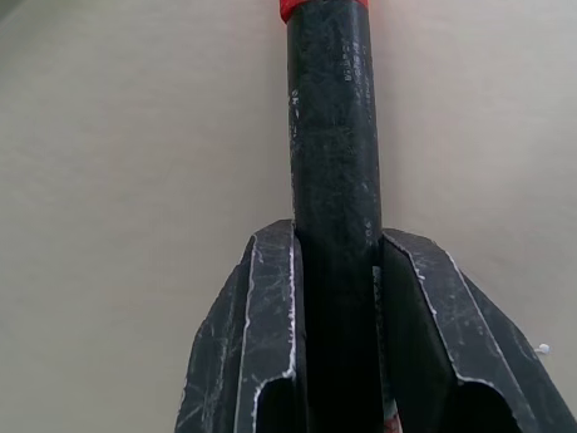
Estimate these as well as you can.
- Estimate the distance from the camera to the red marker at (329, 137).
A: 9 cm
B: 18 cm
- A
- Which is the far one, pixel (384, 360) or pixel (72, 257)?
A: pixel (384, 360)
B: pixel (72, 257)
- B
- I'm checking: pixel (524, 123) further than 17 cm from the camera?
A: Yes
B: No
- B
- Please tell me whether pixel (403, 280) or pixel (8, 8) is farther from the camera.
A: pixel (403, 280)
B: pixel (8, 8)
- B
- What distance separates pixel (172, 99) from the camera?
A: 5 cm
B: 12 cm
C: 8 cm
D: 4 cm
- B
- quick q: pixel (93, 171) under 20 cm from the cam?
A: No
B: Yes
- B
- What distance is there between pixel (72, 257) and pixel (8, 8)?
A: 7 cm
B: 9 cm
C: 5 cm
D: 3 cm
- A
